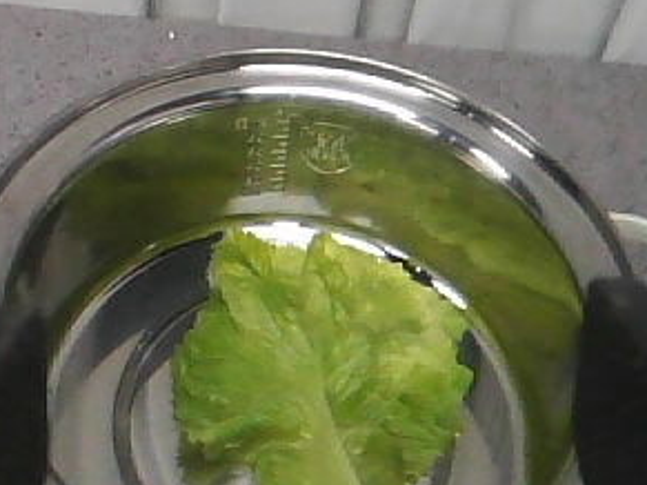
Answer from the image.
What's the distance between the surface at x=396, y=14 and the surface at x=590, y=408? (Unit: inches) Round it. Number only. 23
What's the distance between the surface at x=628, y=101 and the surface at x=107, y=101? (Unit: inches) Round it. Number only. 15
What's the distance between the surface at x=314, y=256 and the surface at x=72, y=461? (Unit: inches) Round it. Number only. 5
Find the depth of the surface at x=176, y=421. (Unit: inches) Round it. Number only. 17
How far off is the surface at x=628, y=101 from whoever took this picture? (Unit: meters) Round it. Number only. 0.68
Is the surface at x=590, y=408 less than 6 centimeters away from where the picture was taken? No
